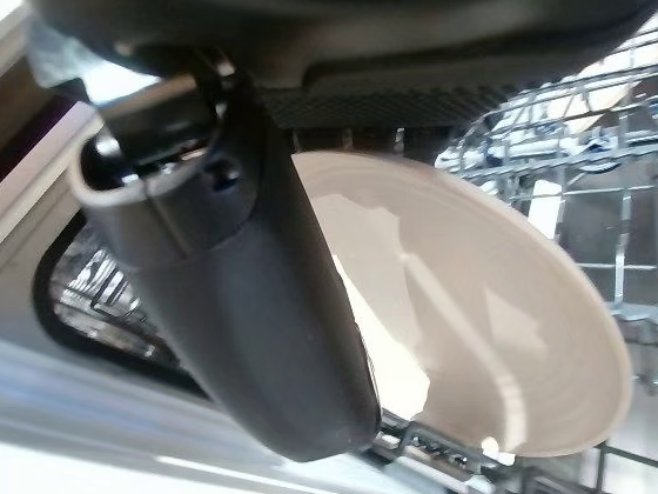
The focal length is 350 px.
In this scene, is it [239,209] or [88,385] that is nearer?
[239,209]

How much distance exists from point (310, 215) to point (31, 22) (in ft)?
0.178

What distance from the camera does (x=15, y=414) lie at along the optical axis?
0.118 meters

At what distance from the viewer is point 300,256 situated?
2.54 inches

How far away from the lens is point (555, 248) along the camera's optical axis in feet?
0.391

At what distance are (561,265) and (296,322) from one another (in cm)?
10.2

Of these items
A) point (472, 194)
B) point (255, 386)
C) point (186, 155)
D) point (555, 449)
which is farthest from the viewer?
point (555, 449)

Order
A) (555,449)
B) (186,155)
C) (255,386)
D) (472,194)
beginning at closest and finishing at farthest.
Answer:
(186,155), (255,386), (472,194), (555,449)

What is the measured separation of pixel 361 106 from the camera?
0.240 ft

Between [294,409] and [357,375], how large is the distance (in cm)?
1.7

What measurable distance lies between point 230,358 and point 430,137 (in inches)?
2.95

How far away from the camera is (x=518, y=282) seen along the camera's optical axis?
0.456 ft

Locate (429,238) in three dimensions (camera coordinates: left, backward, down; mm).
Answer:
(-39, -135, -3)

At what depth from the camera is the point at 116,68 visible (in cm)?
5.0

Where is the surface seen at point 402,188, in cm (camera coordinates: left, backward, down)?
(-2.4, -11.8, -1.9)

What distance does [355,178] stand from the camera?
0.393ft

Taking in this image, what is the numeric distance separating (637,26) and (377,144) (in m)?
0.072

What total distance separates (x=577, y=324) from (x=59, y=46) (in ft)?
0.560

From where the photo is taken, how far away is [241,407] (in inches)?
3.04

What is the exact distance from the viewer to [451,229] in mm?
125

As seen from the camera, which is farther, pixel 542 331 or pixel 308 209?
pixel 542 331

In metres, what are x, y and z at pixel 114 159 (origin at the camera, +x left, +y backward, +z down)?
(0.032, -0.054, -0.013)
